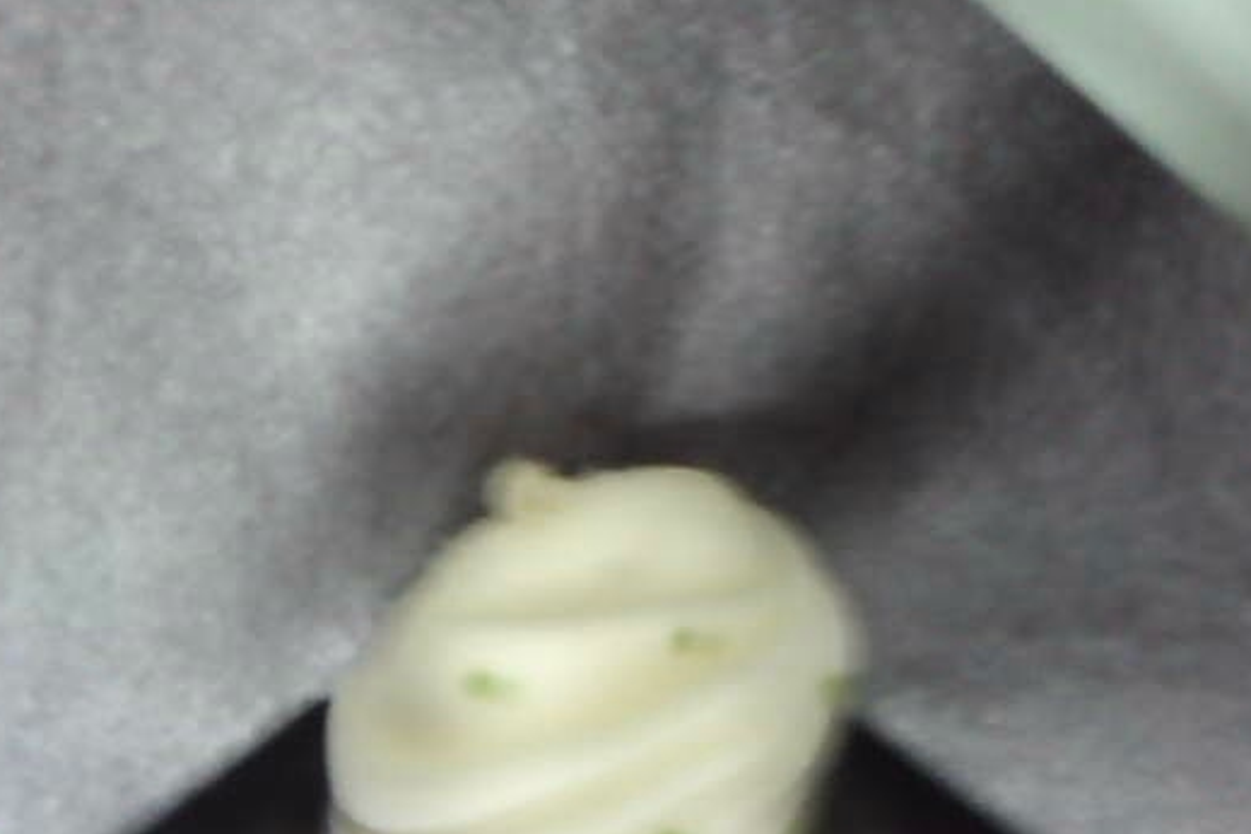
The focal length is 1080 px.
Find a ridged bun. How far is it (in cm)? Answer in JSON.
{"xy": [594, 738], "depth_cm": 9.2}
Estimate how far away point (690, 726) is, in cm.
9.4
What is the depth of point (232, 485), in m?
0.12
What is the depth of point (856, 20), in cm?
10.6
